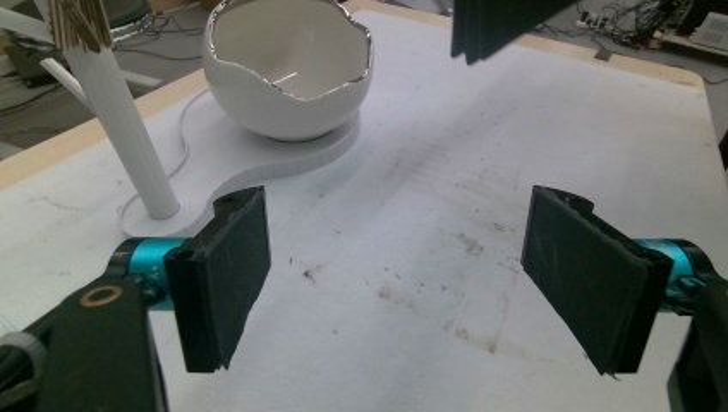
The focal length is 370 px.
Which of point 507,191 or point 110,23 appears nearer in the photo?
point 507,191

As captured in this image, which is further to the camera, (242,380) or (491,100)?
(491,100)

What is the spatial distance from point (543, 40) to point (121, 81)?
61.8cm

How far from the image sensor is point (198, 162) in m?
0.30

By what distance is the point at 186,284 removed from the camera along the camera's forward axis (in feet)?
0.23

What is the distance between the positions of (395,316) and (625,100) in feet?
1.33

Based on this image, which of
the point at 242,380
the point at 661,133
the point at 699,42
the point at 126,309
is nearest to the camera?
the point at 126,309

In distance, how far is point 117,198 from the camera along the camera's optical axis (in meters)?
0.28

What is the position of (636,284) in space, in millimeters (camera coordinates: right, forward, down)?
(51, 69, 14)

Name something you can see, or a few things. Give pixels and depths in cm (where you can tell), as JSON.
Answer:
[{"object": "white upright post", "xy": [121, 129], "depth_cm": 20.8}, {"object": "bowl", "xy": [292, 72], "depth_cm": 35.2}, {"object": "black case", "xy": [502, 26]}, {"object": "stained white mat", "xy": [447, 213], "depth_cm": 28.8}]

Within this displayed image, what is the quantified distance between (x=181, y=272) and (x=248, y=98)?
223mm

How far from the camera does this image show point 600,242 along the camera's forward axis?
78 millimetres

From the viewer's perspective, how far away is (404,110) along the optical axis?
1.295 feet

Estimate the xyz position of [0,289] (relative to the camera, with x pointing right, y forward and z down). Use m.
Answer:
(-0.221, 0.225, 0.050)

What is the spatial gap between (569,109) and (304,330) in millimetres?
375

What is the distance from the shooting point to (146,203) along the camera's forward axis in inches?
9.69

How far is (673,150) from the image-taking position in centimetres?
36.6

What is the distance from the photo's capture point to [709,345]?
0.195 ft
